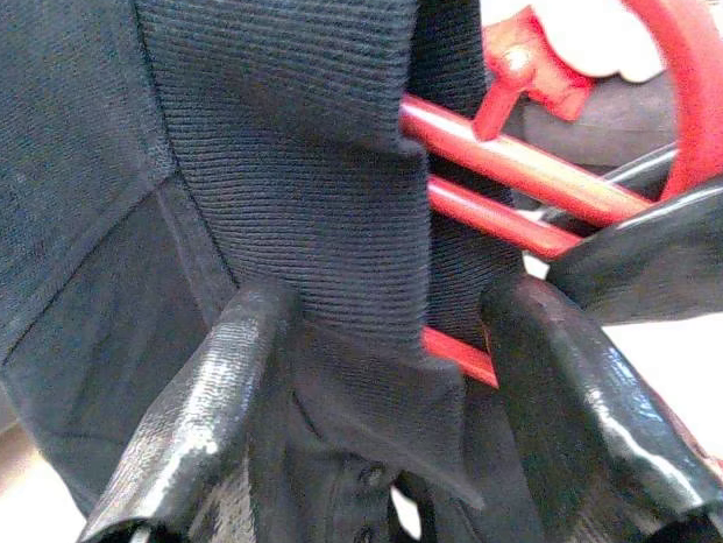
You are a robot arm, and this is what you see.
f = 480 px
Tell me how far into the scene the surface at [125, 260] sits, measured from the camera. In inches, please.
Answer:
4.8
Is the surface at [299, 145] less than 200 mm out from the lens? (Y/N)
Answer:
Y
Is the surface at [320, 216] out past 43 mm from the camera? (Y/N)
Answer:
Y
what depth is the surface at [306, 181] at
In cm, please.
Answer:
8.9
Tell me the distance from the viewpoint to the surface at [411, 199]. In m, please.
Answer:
0.083
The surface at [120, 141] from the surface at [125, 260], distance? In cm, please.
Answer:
3.5
